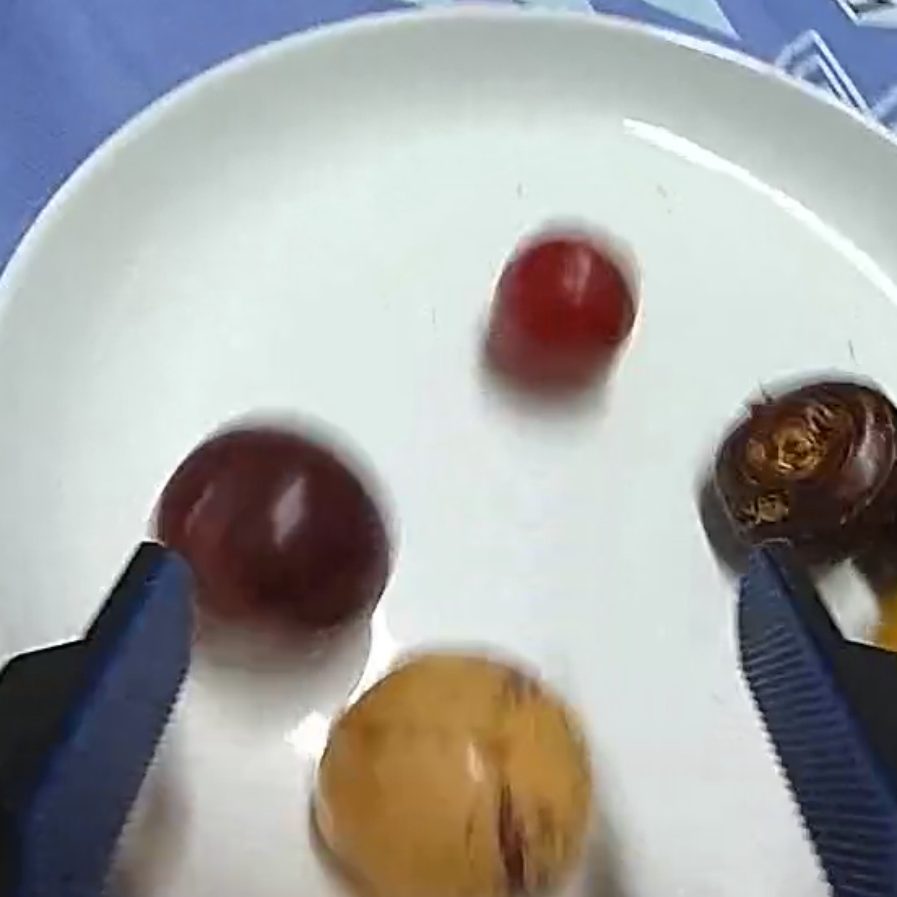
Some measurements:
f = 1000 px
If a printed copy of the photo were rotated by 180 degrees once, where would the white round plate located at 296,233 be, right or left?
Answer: right
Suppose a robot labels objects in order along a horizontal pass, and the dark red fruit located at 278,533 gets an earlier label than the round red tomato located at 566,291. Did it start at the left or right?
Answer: left
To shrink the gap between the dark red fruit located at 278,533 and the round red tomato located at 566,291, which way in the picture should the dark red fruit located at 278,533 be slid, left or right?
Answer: right
